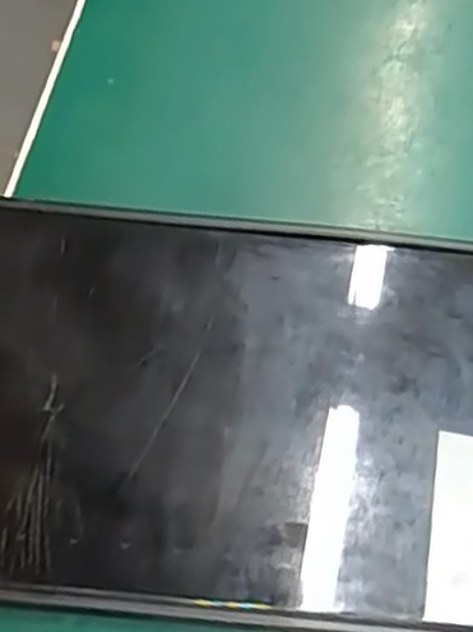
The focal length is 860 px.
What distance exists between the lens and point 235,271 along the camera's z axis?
18.0 centimetres

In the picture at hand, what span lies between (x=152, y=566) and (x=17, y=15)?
3.538 feet

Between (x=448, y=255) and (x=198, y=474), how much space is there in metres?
0.069

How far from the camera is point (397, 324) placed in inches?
6.98

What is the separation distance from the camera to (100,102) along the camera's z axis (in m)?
0.209

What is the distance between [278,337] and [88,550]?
5.2 cm

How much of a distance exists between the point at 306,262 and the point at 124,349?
42 mm

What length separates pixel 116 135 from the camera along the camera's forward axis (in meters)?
0.209

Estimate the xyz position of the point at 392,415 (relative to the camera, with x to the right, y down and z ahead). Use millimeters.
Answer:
(31, 19, 172)

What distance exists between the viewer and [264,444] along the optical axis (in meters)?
0.171

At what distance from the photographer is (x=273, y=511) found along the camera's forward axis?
0.166 meters

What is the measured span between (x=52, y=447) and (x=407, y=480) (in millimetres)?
68

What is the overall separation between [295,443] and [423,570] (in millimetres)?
32

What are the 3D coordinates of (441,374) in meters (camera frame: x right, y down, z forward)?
(0.041, 0.011, 0.175)

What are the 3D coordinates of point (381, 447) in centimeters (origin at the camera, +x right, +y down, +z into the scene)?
(2.8, 2.5, 17.1)

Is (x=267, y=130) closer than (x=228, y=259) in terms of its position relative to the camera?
No

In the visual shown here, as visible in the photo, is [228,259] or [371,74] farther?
[371,74]

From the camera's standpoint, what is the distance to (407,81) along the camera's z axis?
209mm

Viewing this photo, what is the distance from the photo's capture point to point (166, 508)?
0.167 meters

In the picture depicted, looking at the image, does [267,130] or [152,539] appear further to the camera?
[267,130]

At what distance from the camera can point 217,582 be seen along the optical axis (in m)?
0.163
